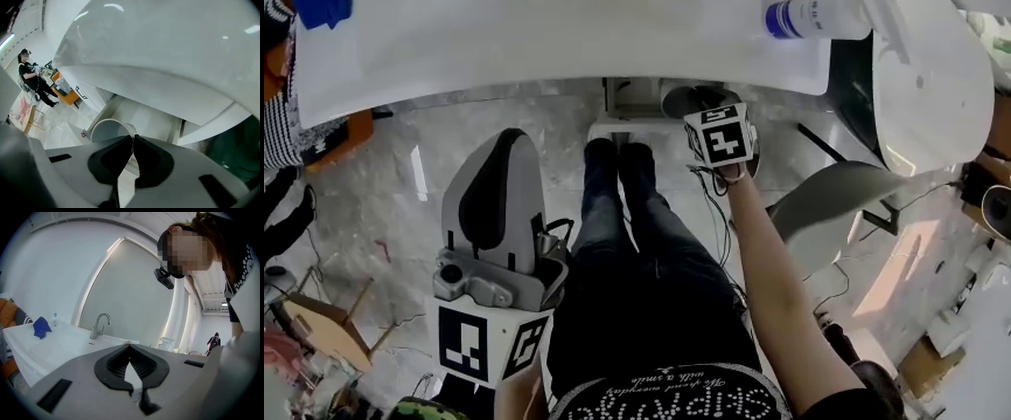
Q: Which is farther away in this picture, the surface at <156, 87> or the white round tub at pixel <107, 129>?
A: white round tub at pixel <107, 129>
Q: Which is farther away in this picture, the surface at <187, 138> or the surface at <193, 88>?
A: surface at <187, 138>
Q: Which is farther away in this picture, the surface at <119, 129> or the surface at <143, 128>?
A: surface at <143, 128>
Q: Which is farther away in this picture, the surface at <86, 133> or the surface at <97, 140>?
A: surface at <86, 133>
